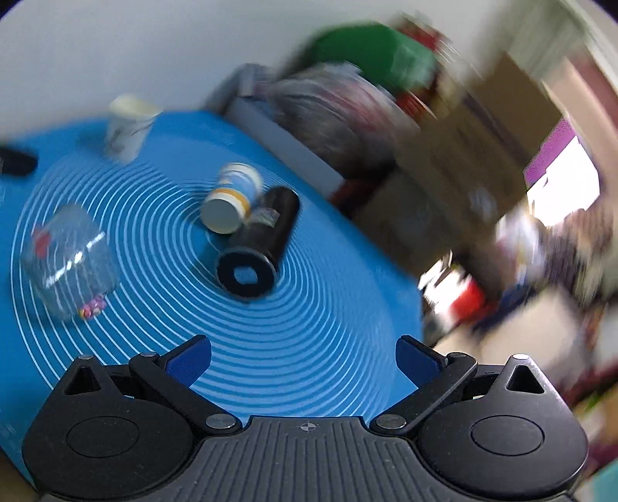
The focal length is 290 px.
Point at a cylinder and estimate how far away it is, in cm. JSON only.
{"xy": [261, 247], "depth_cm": 28.3}
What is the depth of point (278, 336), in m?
0.307
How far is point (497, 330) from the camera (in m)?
1.892
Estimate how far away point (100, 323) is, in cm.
18.8
